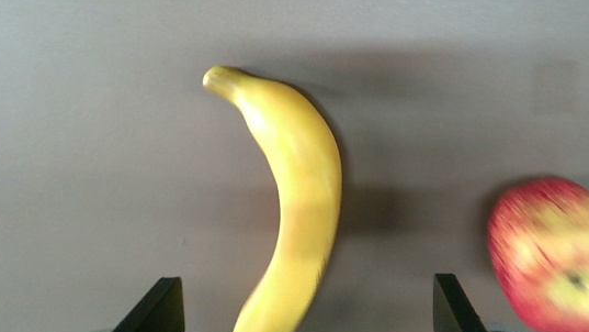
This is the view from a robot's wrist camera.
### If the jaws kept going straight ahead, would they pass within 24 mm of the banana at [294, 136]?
no

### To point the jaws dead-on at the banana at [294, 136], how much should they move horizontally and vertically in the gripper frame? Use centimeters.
left by 1.3 cm, up by 5.0 cm

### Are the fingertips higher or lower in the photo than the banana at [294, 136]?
lower

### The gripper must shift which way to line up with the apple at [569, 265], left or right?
right

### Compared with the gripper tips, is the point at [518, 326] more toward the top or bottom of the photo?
bottom

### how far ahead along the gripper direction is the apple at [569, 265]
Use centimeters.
3.1 cm

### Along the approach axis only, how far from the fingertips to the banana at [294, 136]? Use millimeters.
71 mm

